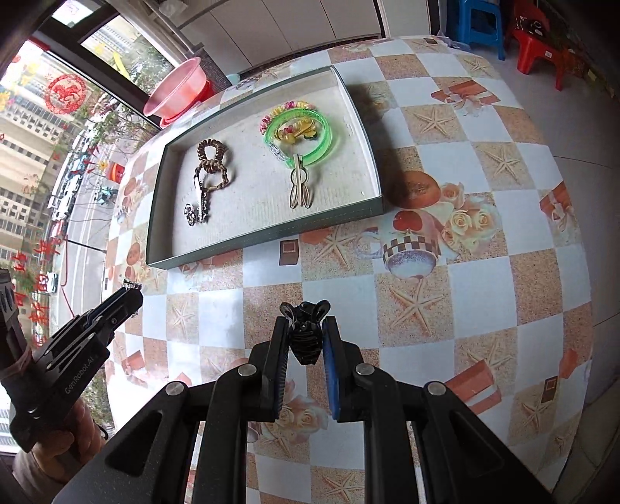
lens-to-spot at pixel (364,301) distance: 7.8 in
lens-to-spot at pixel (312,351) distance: 4.6 in
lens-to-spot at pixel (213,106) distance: 13.1 in
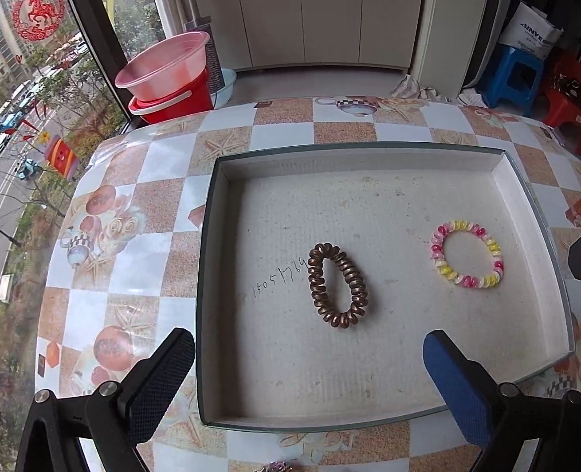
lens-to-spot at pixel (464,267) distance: 7.6 in
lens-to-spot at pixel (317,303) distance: 7.3 in
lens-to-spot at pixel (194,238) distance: 9.4 in
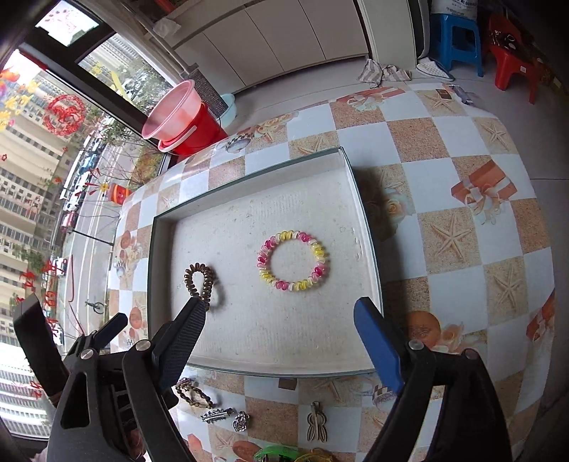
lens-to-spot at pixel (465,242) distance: 6.2 in
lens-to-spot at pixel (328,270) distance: 8.3 in
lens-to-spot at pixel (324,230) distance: 8.8 in
